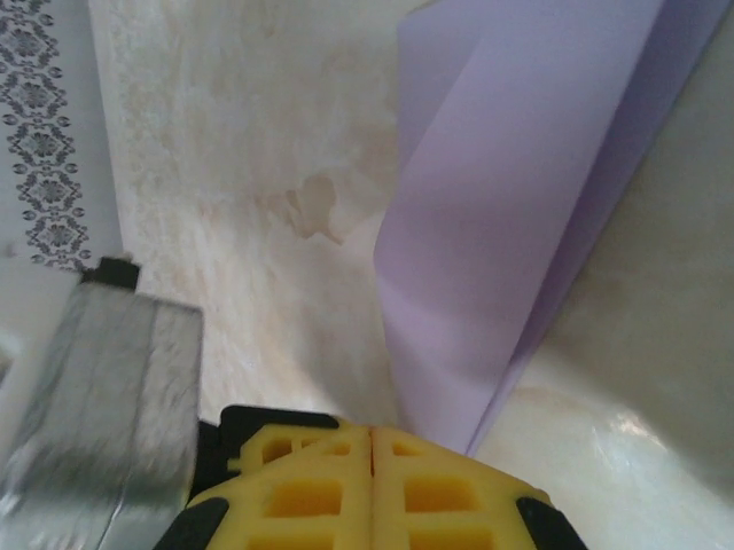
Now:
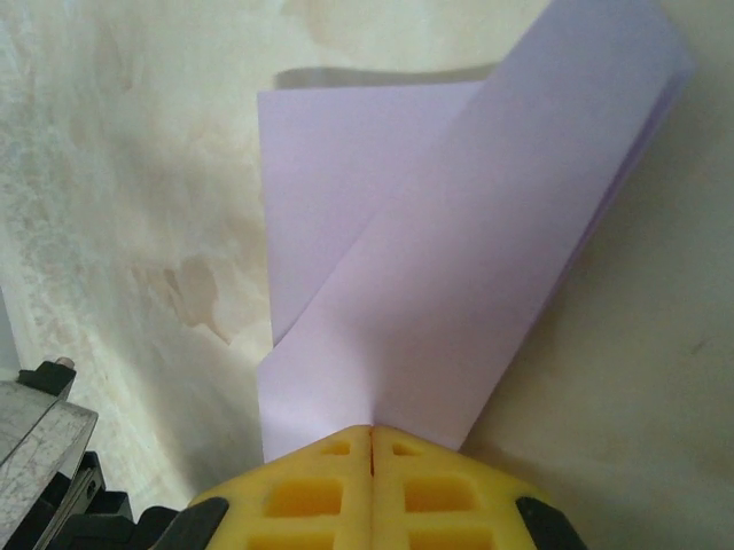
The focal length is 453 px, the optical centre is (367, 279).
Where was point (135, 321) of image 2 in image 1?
[253, 247]
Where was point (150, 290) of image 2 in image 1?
[270, 214]
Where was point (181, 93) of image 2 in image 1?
[319, 27]
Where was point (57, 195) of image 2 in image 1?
[190, 148]
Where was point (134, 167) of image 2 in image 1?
[268, 104]
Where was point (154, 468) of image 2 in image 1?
[254, 386]
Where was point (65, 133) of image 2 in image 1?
[205, 89]
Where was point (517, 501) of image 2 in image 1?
on the gripper
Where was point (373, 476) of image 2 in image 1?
on the gripper
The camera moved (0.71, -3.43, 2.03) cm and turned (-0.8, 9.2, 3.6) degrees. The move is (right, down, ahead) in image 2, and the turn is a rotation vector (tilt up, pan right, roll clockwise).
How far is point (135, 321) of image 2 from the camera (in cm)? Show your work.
In image 1: (253, 247)
Lens distortion: small
Corrected for the turn = (253, 247) rotated by (0.8, -9.2, -3.6) degrees = (169, 249)
Disparity in y = 249 - 321 = -72 px
Pixels from centre = 249 - 279 = -30 px
Depth = (focal length * move down - pixels from centre * move ahead) / disparity = (453 * (-3.43) - (-30) * 2.03) / (-72) = (-1553.79 - (-60.9)) / (-72) = -1492.89 / (-72) = 20.7 cm
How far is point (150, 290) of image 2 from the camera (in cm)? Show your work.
In image 1: (270, 214)
Lens distortion: small
Corrected for the turn = (270, 214) rotated by (0.8, -9.2, -3.6) degrees = (186, 213)
Disparity in y = 213 - 290 = -77 px
Pixels from centre = 213 - 279 = -66 px
Depth = (focal length * move down - pixels from centre * move ahead) / disparity = (453 * (-3.43) - (-66) * 2.03) / (-77) = (-1553.79 - (-133.98)) / (-77) = -1419.81 / (-77) = 18.4 cm
